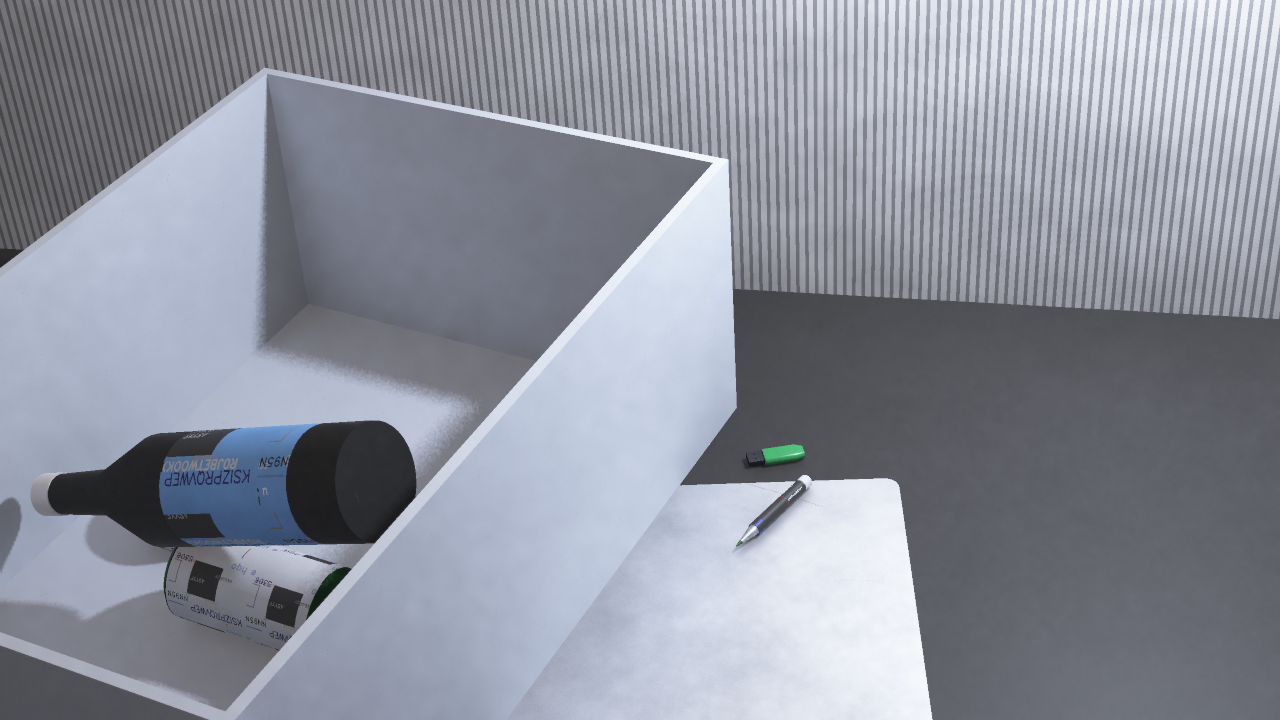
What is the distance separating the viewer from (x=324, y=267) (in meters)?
1.68

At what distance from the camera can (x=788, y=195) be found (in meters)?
1.74

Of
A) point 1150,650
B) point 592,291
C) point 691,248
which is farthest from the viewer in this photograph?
point 592,291

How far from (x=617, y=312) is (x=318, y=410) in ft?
1.19

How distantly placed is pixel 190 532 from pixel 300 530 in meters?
0.10

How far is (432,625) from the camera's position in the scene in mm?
1185

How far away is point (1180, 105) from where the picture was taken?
5.325ft

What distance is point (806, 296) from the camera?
5.529 feet

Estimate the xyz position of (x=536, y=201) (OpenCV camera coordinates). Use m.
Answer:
(-0.078, -0.120, 1.532)

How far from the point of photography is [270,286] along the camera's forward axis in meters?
1.66

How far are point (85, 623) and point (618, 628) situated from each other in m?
0.37

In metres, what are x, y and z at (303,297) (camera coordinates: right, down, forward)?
(-0.282, -0.052, 1.703)

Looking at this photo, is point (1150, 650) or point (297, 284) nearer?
point (1150, 650)

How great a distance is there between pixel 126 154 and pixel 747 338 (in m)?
0.61

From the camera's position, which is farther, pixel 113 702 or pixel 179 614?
pixel 179 614

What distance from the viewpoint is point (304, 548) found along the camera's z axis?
1.45 metres

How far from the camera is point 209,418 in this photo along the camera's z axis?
1587 mm

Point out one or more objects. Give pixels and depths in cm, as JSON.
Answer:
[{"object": "pen", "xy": [776, 508], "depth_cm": 145.1}, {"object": "bottle", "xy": [247, 486], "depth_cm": 125.9}]
